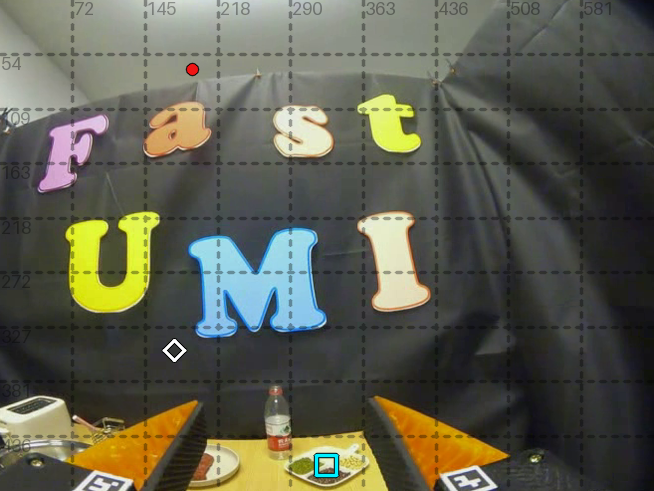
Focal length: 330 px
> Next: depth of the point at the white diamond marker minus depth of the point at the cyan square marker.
21.4 centimeters
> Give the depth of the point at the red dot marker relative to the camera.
195.2 centimeters
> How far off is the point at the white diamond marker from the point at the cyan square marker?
52.7 centimeters
